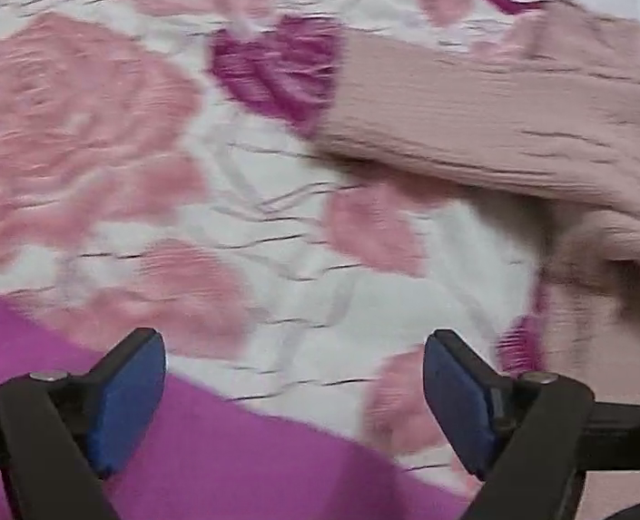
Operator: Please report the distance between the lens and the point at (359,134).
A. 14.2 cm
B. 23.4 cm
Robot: B.
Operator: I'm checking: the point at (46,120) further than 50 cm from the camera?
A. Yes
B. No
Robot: B.
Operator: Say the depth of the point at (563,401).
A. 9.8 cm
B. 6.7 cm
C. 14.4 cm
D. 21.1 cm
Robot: A.
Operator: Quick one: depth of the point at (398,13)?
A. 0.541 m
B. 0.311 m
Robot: B.
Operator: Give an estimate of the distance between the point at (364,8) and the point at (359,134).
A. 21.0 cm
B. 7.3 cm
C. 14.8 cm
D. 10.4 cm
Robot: D.
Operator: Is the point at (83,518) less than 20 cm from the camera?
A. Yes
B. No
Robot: A.
